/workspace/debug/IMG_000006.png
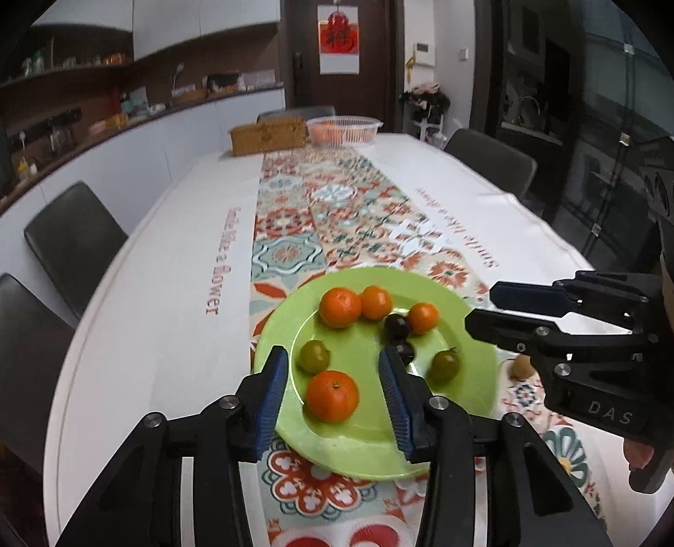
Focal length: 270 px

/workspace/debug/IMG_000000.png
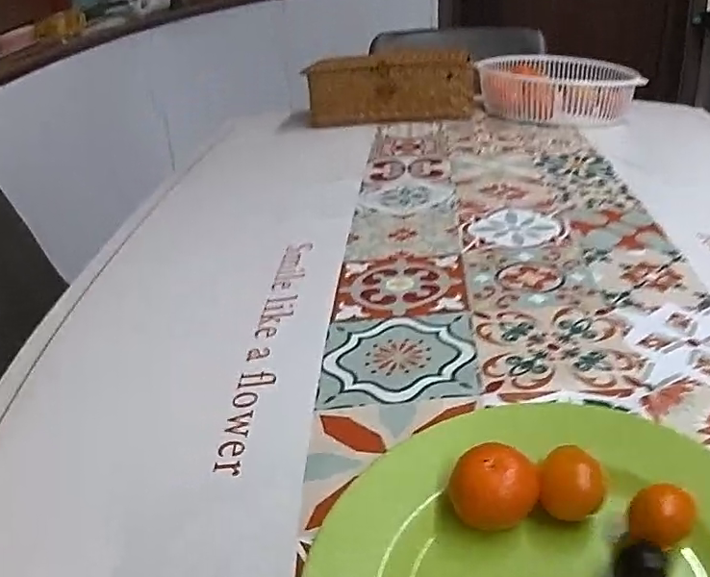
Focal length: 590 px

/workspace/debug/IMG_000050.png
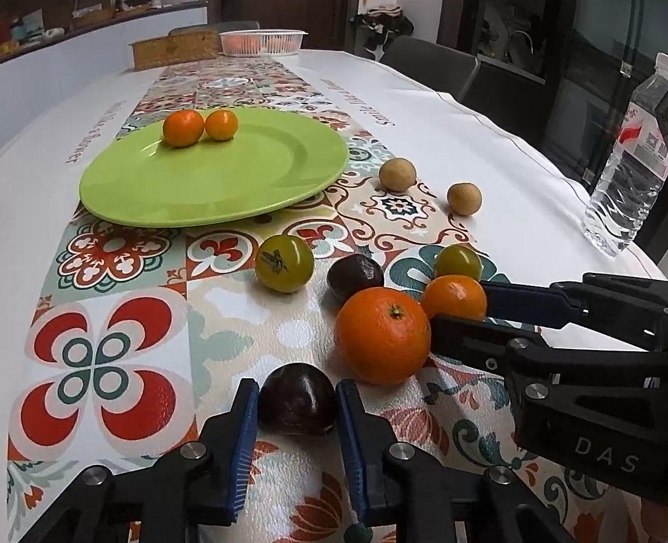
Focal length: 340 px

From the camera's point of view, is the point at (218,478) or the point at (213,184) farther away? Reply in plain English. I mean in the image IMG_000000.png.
Looks like the point at (213,184).
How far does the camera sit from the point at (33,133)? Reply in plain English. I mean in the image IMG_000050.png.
The camera is 38.4 cm from the point at (33,133).
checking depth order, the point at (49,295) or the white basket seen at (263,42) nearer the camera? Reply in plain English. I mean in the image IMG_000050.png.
The point at (49,295) is nearer.
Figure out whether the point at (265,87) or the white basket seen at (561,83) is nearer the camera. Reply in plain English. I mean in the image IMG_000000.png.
Going with the white basket seen at (561,83).
